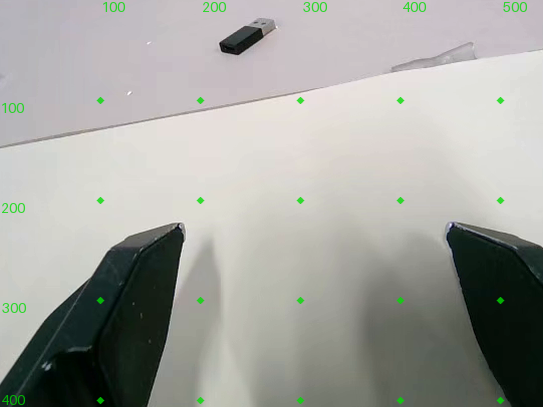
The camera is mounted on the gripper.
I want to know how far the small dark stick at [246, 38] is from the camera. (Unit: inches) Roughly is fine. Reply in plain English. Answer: Estimated at 9 in.
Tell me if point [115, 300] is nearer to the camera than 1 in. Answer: no
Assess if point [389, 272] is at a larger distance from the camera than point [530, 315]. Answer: yes
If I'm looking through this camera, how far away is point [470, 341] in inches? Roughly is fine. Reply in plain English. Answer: Close to 3 in.
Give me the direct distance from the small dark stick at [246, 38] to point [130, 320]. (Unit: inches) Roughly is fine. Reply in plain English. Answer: Just about 8 in.
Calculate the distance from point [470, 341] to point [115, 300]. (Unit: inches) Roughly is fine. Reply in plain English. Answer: Just about 3 in.
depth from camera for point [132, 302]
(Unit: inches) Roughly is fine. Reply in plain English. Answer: That's 3 in.
